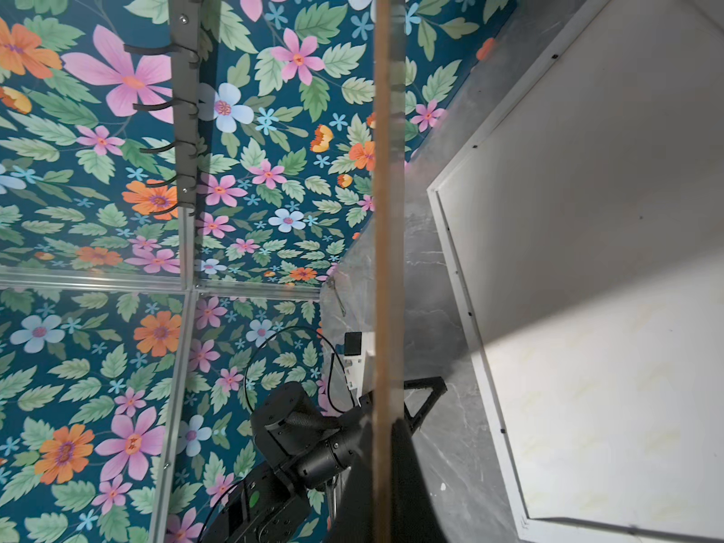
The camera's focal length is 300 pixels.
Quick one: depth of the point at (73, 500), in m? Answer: 0.713m
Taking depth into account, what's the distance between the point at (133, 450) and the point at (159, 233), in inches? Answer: 19.5in
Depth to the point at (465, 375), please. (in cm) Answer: 43.0cm
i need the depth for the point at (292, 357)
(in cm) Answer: 102.9cm
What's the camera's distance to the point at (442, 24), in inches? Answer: 16.9in
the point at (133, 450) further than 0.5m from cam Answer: yes
